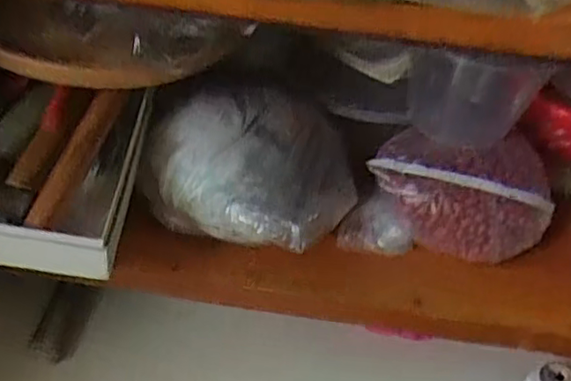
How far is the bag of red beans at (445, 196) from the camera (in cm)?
55.5
